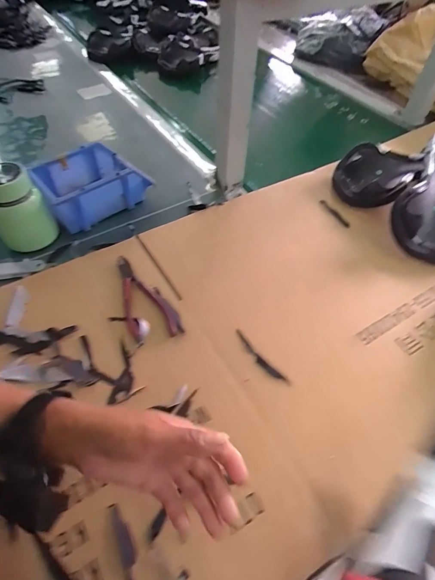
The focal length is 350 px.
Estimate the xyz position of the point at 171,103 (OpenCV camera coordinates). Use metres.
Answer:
(-0.147, -0.593, 1.101)

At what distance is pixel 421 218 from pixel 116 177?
1.593 feet

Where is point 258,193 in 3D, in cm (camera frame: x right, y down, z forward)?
(7.5, -17.8, 64.0)

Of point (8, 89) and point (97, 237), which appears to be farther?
point (8, 89)

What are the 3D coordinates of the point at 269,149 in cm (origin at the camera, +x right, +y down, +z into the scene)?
(15.8, -42.8, 105.3)

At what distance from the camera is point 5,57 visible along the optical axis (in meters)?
1.10

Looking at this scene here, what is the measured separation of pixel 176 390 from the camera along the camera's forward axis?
41.2 centimetres

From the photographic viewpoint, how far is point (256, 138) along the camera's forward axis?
1054mm

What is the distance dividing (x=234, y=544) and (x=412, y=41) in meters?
1.16

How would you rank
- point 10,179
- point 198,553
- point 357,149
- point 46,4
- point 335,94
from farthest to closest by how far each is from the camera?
point 46,4 → point 335,94 → point 357,149 → point 10,179 → point 198,553

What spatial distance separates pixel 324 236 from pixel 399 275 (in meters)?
0.13

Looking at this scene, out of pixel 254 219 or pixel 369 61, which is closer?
pixel 254 219

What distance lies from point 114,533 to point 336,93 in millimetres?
1187

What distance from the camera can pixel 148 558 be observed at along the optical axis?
0.32 meters

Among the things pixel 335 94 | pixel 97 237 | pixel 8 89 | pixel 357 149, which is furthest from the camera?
pixel 335 94

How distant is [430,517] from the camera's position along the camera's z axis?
0.781 ft

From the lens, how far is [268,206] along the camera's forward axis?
0.62m

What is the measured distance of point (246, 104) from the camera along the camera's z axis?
545 millimetres

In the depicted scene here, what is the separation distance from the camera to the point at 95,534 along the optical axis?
32.6 centimetres

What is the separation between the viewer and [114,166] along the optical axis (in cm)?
65.4

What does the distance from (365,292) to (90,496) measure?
0.44 meters

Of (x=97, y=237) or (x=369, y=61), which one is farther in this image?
(x=369, y=61)

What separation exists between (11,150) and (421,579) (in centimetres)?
91.1
